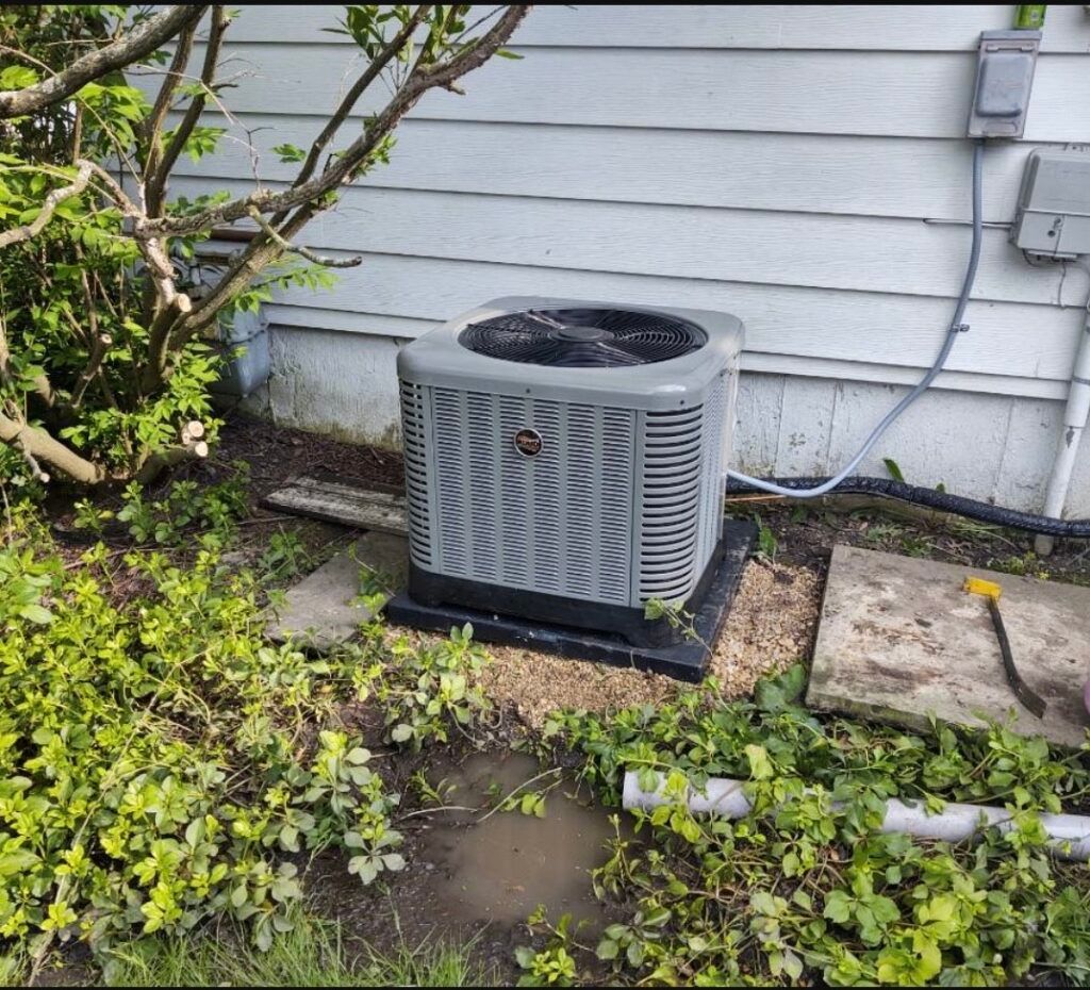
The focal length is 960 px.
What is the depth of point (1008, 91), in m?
2.561
